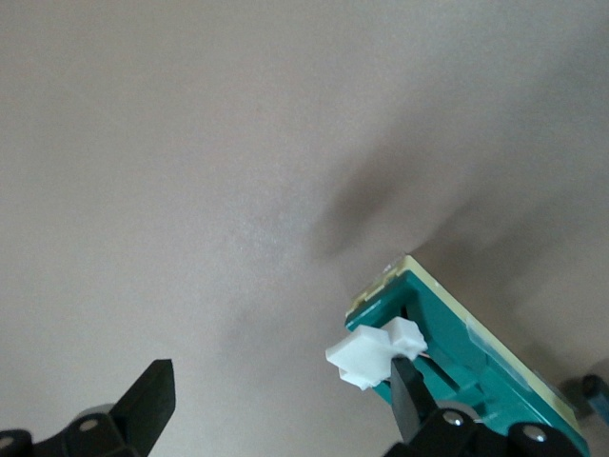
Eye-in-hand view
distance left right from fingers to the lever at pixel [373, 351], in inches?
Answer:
Right 1.5 inches
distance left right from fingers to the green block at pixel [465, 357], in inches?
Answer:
Right 3.1 inches
